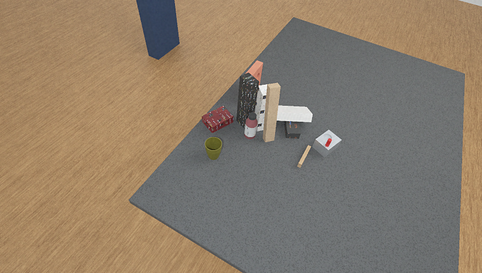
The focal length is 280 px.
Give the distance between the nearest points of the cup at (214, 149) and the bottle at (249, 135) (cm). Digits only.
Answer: 13
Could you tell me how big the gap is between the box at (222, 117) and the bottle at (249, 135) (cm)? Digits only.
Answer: 7
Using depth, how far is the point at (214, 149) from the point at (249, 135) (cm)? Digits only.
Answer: 16
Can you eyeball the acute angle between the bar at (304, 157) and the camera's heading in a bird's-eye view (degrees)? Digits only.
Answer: 25
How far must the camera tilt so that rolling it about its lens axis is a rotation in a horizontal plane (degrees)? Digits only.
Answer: 39
